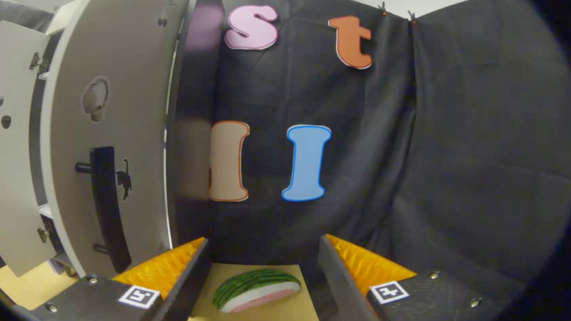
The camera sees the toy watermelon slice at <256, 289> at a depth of 56cm.
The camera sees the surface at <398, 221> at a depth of 80cm.
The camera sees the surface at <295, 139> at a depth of 73cm.
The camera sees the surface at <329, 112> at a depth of 74cm.
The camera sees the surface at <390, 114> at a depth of 76cm.
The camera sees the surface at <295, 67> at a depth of 68cm.
